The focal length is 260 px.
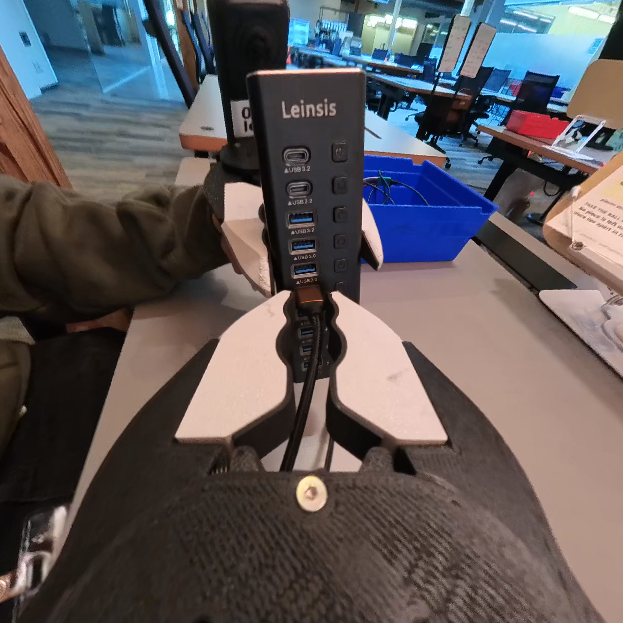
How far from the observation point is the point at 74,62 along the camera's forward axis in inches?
154.88

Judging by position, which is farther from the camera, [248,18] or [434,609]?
[248,18]

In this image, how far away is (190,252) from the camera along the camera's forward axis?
26.8 centimetres

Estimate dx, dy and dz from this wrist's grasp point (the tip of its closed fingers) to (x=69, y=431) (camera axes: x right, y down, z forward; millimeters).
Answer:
(-214, 114, 87)

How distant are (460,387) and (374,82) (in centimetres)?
433.2

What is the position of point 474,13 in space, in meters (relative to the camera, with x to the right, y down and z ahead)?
(3.099, -5.670, 4.978)

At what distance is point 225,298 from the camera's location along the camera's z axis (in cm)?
32.9

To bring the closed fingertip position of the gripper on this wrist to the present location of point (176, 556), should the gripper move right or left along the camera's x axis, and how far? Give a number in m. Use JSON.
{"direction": "left", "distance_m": 0.022}

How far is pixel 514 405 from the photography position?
27.7 cm

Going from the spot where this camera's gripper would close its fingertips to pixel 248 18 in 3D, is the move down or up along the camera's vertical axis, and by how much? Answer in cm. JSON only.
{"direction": "up", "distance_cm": 15.2}

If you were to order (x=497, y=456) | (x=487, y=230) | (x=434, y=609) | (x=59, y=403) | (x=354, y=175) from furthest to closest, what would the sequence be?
(x=487, y=230) → (x=59, y=403) → (x=354, y=175) → (x=497, y=456) → (x=434, y=609)

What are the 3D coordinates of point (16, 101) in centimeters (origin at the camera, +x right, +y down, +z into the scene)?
(-63.4, -45.2, 56.1)

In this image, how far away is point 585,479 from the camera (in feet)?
0.765

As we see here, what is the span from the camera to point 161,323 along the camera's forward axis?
0.288m

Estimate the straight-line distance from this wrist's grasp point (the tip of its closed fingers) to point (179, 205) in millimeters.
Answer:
193

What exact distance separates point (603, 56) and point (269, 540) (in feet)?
7.625

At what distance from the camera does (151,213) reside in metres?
0.252

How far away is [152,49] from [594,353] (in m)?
6.395

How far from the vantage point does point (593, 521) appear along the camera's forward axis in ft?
0.694

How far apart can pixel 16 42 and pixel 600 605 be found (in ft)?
18.431

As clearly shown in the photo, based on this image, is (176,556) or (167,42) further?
(167,42)

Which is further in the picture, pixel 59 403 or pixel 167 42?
pixel 167 42

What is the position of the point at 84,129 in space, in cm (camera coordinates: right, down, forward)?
(-236.4, -189.8, 272.3)

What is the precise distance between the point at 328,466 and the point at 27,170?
0.862 meters

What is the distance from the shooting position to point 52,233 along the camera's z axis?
0.246 meters

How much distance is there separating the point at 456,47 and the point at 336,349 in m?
3.176

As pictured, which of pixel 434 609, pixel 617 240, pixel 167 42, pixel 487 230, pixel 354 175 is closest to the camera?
pixel 434 609
